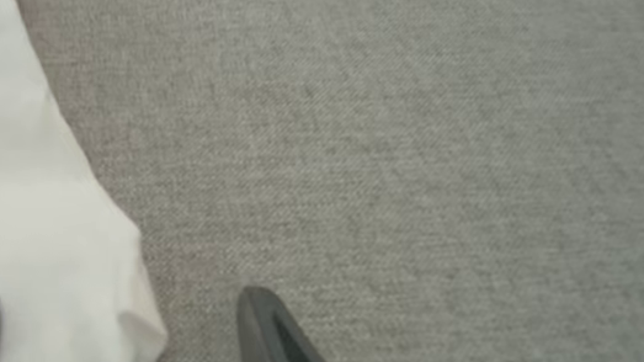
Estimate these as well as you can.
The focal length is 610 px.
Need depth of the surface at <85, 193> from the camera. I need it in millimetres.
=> I'd say 111 millimetres.
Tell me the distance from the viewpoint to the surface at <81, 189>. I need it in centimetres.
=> That's 11.2 centimetres.
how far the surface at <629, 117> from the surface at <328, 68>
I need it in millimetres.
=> Straight line: 67 millimetres.
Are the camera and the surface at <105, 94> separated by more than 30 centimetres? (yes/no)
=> no
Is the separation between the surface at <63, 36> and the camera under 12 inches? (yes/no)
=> yes
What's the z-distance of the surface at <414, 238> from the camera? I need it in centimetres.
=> I'd estimate 12.3 centimetres.
